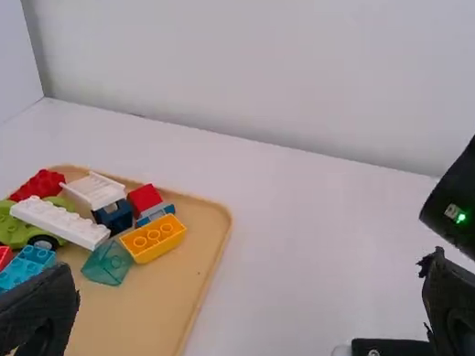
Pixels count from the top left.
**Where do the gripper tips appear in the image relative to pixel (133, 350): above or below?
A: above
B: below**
A: above

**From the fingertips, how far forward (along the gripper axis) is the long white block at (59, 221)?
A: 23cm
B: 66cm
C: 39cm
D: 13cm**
A: 23cm

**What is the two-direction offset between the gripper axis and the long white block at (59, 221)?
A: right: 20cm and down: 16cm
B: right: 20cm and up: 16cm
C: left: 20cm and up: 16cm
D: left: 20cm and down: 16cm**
D: left: 20cm and down: 16cm

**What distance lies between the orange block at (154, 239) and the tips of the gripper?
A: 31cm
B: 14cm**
A: 31cm

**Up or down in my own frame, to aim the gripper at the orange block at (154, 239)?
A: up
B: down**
B: down

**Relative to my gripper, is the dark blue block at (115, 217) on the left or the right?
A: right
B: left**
B: left

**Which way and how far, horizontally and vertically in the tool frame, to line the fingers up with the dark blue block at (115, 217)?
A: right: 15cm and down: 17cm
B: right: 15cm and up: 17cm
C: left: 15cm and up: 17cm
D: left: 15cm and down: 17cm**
D: left: 15cm and down: 17cm

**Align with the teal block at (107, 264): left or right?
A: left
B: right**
A: left

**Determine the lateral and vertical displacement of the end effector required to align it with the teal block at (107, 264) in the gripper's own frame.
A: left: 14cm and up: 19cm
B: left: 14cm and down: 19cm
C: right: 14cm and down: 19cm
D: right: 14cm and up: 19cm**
B: left: 14cm and down: 19cm

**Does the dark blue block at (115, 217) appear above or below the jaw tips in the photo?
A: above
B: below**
A: above

